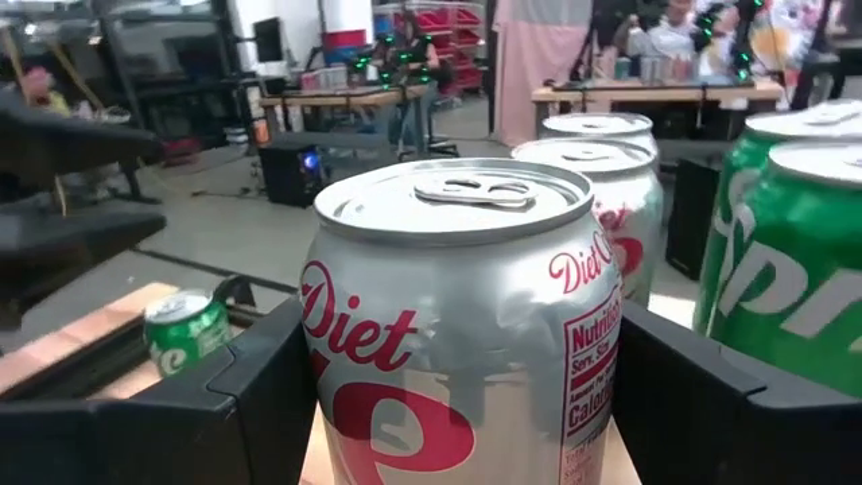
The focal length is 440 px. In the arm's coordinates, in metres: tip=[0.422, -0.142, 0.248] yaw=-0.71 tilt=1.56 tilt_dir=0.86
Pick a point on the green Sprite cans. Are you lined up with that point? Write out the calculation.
Green Sprite cans: pixel (795, 256)
Where the gripper would land if lowered straight down: (470, 313)
Error right in the picture ≈ 0.103 m
Error up in the picture ≈ 0.029 m
Picture right, in the arm's axes = (cos(yaw), sin(yaw)) = (cos(-0.71), sin(-0.71)) = (0.758, -0.652)
Picture up, in the arm's axes = (-sin(yaw), cos(yaw)) = (0.652, 0.758)
Move = error right * picture right + error up * picture up = 0.103 * (0.758, -0.652) + 0.029 * (0.652, 0.758) = (0.097, -0.045) m
Target = tip + move = (0.422, -0.142) + (0.097, -0.045) = (0.519, -0.187) m
Distance to move = sqrt(0.097^2 + (-0.045)^2) = 0.107 m
Lined up (within 0.02 m)? 0.107 >= 0.02, so no
